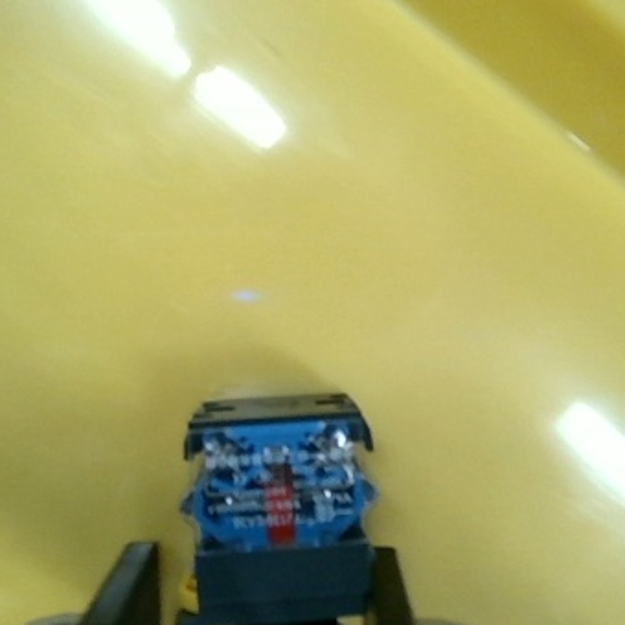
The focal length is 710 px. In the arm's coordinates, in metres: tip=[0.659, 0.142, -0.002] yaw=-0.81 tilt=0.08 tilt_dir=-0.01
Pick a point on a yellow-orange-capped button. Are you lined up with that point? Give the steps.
Yellow-orange-capped button: at (271, 506)
Spot straight below the gripper: (264, 585)
Error right in the image ≈ 0.001 m
Error up in the image ≈ 0.029 m
Image right, in the arm's axes = (cos(yaw), sin(yaw)) = (cos(-0.81), sin(-0.81)) = (0.689, -0.724)
Image up, in the arm's axes = (-sin(yaw), cos(yaw)) = (0.724, 0.689)
Move = error right * image right + error up * image up = 0.001 * (0.689, -0.724) + 0.029 * (0.724, 0.689) = (0.022, 0.019) m
New position = tip + move = (0.659, 0.142) + (0.022, 0.019) = (0.681, 0.161) m
Distance to move = sqrt(0.022^2 + 0.019^2) = 0.029 m
Lined up (within 0.02 m)? 0.029 >= 0.02, so no
